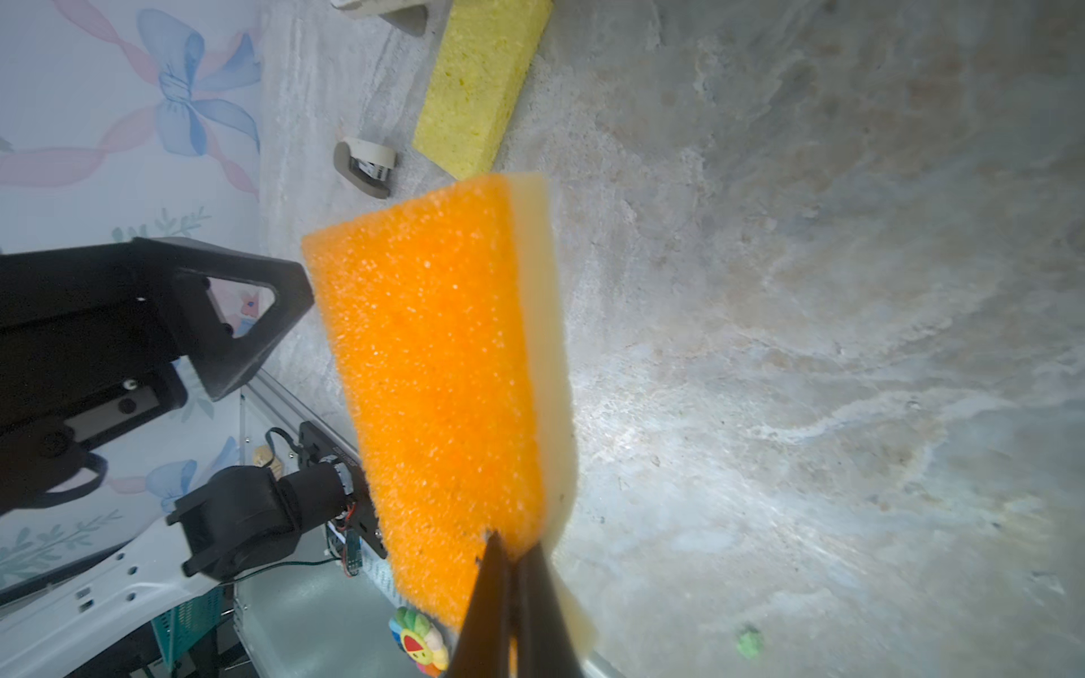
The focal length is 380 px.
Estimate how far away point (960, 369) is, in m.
0.160
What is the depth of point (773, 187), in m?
0.191
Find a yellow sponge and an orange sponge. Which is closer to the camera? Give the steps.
Yellow sponge: at (495, 29), depth ≈ 25.7 cm
Orange sponge: at (435, 283), depth ≈ 8.0 cm
Comparison: 8.0 < 25.7
Closer to the camera: orange sponge
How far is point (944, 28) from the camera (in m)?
0.153
